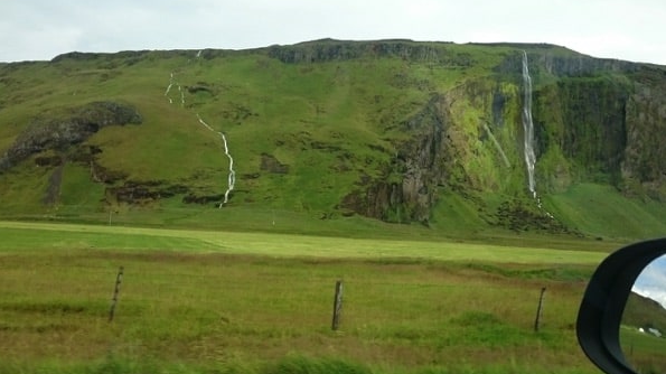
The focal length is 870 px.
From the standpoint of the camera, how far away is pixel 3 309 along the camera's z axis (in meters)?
23.6

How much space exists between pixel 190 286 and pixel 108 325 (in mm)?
14223

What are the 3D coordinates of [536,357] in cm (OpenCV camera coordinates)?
(295, 247, 1256)

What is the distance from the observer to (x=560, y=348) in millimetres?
14933

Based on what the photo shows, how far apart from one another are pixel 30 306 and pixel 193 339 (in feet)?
28.8

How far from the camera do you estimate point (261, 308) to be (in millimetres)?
25879

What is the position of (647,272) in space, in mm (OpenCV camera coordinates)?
(1003, 273, 2770)

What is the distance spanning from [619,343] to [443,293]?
29.2m

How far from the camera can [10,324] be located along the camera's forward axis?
19.8m

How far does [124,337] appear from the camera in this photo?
17531 millimetres

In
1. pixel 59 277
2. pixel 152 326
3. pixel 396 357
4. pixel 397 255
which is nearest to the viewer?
pixel 396 357

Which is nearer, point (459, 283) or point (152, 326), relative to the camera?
point (152, 326)

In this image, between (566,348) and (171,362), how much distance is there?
289 inches

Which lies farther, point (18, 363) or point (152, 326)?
point (152, 326)

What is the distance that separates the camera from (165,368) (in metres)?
9.39

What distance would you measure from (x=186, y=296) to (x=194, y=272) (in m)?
10.7

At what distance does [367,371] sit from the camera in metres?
9.32

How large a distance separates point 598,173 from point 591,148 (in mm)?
2785

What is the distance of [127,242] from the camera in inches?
2565

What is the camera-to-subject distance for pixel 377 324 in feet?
71.0

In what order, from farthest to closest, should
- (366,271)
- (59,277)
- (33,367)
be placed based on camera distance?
(366,271), (59,277), (33,367)

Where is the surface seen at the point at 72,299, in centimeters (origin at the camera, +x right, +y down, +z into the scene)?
(-788, 340, 2641)

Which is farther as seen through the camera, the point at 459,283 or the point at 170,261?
the point at 170,261
